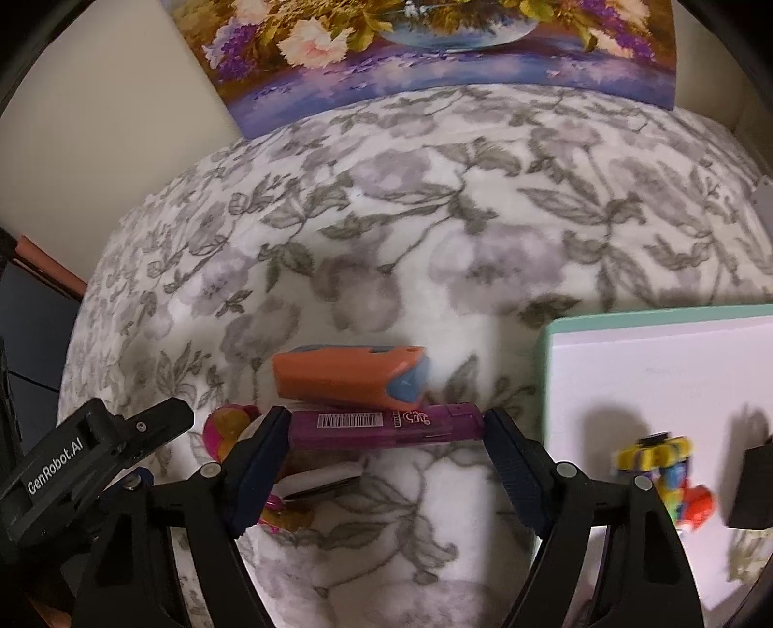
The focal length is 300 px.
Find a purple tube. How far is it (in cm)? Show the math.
Pixel: (454, 421)
Edges: (385, 410), (386, 448)
Apparent size = sqrt((386 - 385)^2 + (448 - 410)^2) = 38 px
Real size: about 1.5 cm
Distance from the camera = focal length * real size / apparent size = 300 * 1.5 / 38 = 11.8 cm
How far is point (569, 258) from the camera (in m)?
0.139
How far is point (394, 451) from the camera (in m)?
0.136
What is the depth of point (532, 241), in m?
0.148
